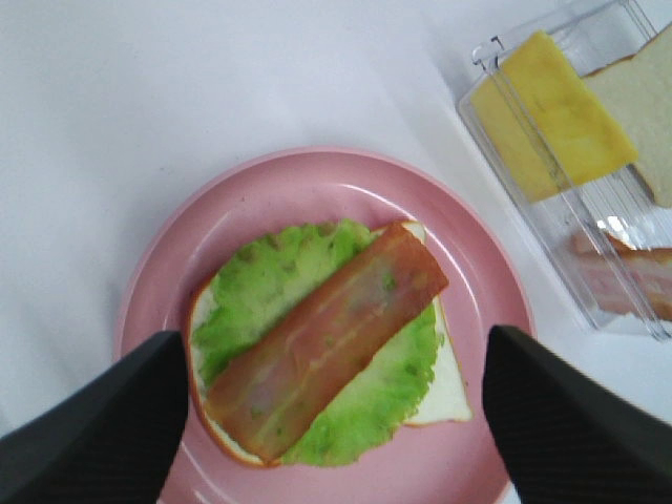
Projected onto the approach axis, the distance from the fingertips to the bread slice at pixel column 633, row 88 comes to 24.6 cm.
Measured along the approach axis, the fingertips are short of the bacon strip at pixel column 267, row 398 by 8.4 cm.
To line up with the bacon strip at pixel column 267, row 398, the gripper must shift left.
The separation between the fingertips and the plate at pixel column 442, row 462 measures 18.5 cm.
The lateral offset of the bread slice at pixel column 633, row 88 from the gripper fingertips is 19.8 cm right.
